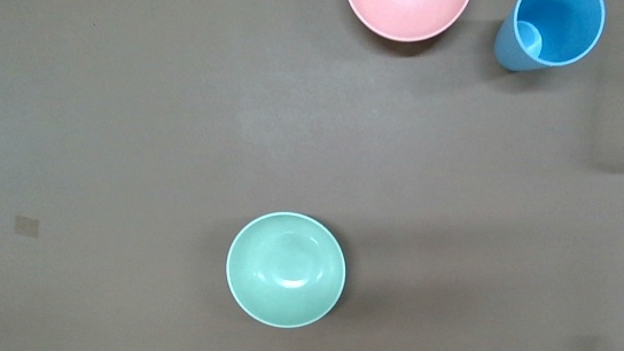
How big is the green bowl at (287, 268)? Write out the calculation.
True size: about 13.6 cm
Opposite edges: (226, 270), (345, 270)
Size in the image = 345 - 226 = 119 px
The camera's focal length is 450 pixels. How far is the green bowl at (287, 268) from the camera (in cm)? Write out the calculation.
Distance = focal length * true size / size in the image = 450 * 13.6 / 119 = 51.4 cm
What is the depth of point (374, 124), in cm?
52.4
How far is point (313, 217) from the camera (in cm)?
54.5
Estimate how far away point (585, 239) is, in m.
0.54
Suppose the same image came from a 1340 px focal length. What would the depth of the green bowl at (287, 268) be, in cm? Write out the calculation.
Distance = focal length * true size / size in the image = 1340 * 13.6 / 119 = 153.1 cm
